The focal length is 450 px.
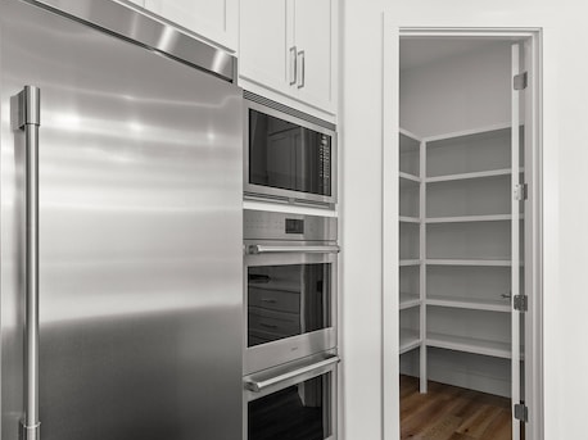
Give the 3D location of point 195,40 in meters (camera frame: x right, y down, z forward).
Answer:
(-0.30, -0.55, 1.42)

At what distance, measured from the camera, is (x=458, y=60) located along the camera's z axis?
3.96 m

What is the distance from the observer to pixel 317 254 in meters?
2.00

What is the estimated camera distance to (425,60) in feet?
13.4

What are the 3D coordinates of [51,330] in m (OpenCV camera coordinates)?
(-0.52, 0.24, 0.96)

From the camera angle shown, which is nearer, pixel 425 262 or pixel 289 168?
pixel 289 168

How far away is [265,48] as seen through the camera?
70.3 inches

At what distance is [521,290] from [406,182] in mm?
1620

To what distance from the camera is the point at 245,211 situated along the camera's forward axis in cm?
165

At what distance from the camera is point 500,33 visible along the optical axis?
7.55ft

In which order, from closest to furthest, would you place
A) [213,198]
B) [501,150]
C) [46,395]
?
[46,395]
[213,198]
[501,150]

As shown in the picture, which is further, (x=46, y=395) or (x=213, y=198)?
(x=213, y=198)

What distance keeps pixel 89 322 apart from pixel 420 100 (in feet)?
12.3

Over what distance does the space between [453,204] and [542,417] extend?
2.08 meters

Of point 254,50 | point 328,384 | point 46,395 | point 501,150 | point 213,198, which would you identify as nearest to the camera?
point 46,395

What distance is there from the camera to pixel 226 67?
1551mm

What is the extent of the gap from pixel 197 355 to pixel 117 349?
260mm

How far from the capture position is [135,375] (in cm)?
112

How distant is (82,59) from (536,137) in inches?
81.7

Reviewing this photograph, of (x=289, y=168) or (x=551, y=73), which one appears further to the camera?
(x=551, y=73)

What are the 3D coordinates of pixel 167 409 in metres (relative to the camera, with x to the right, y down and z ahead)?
(-0.34, 0.51, 1.19)

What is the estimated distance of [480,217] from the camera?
3405 millimetres

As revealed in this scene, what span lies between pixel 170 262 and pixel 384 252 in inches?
48.2
